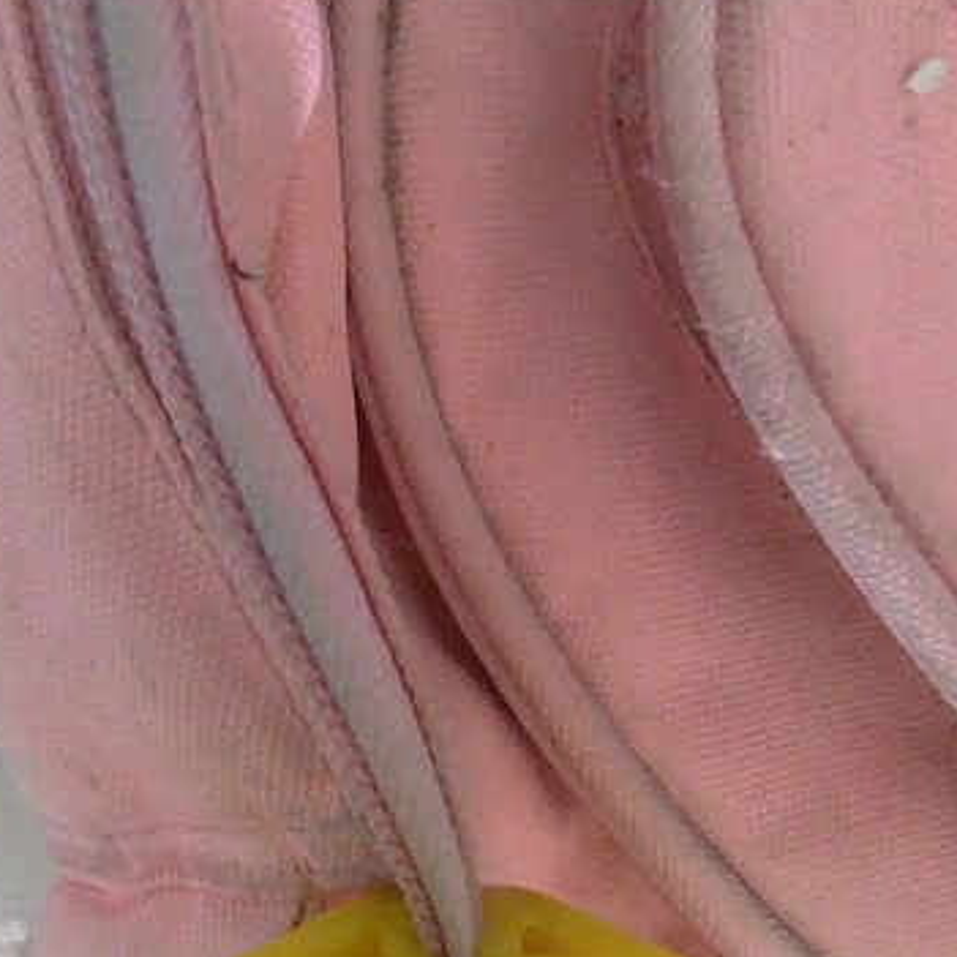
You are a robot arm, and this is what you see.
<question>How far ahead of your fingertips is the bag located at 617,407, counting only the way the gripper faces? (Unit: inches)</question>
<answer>Estimated 1 inch.</answer>
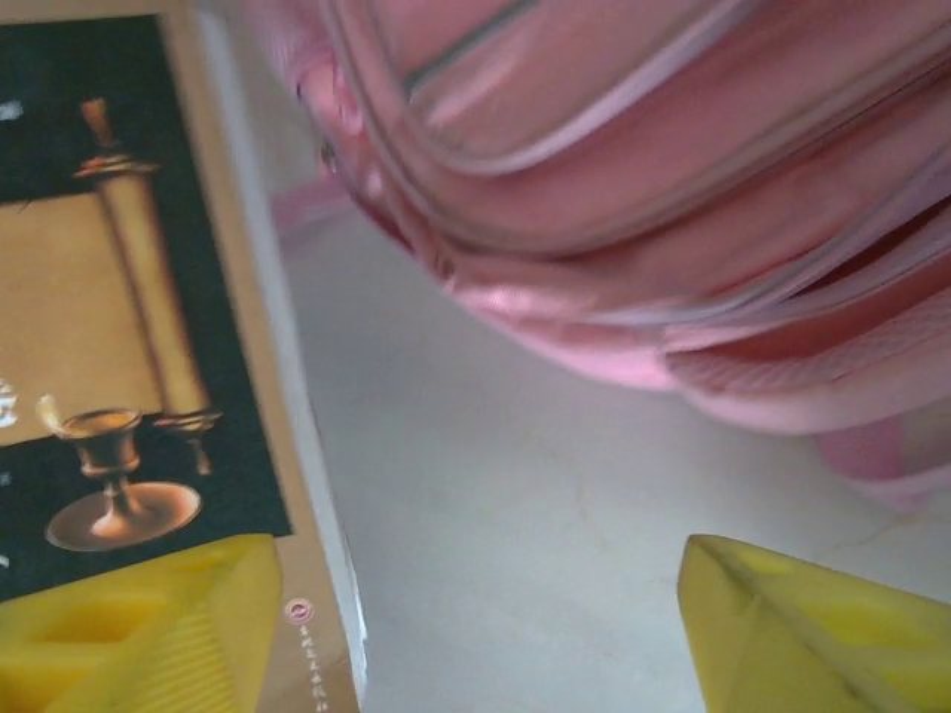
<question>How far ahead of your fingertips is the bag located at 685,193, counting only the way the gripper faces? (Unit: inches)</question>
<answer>Estimated 4 inches.</answer>
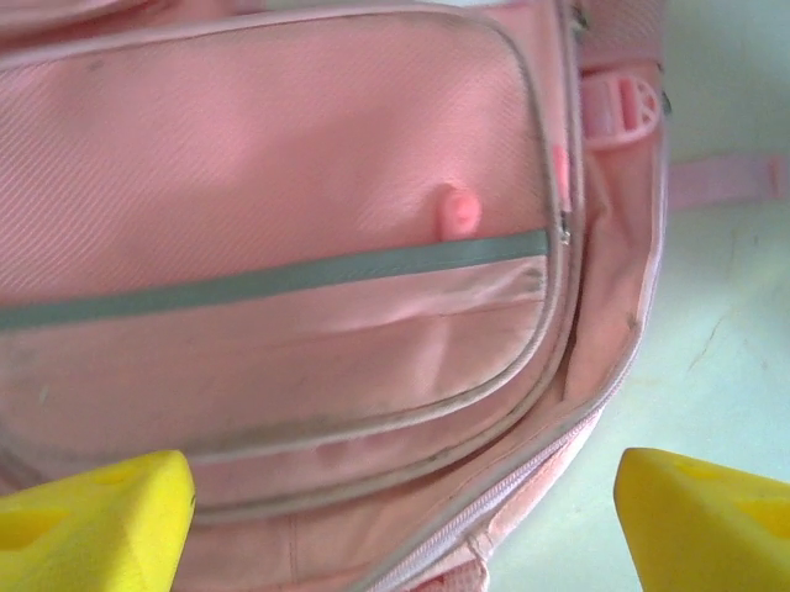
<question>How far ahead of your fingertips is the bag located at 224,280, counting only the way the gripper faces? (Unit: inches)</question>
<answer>Estimated 3 inches.</answer>
